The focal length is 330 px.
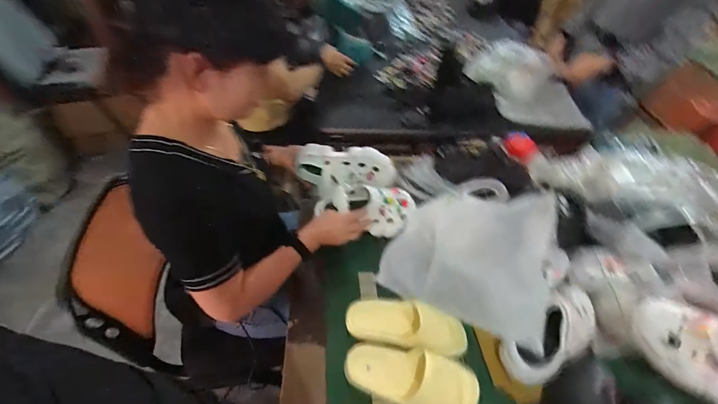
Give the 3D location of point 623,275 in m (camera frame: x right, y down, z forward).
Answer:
(0.574, 0.160, 0.713)

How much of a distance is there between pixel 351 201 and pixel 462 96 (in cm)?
66.7

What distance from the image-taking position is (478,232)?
2.349 ft

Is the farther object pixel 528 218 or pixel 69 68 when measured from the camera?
pixel 69 68

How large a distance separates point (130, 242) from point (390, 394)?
1.502m

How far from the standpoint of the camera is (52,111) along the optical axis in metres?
1.541

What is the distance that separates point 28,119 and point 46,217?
45.3 centimetres

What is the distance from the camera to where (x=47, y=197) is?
151.8cm

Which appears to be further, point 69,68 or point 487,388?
point 69,68

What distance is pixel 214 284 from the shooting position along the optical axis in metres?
0.601

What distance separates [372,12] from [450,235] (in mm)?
1148

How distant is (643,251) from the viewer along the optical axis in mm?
696

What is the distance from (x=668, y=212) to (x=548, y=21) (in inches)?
73.62

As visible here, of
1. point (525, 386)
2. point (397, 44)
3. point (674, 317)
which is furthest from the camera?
point (397, 44)

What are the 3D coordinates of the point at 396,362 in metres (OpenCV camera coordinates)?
(0.073, 0.313, 0.640)

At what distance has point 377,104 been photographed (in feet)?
4.255

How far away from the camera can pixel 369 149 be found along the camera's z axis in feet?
2.778

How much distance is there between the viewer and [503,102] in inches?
45.97

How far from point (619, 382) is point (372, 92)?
110.1 centimetres

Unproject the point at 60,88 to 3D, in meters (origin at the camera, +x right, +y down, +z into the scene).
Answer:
(-1.419, -0.537, 1.563)

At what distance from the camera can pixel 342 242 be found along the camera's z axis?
75.3cm

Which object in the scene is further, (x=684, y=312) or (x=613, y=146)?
(x=613, y=146)

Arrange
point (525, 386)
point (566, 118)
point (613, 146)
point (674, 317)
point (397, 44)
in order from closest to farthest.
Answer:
point (674, 317) → point (525, 386) → point (613, 146) → point (566, 118) → point (397, 44)
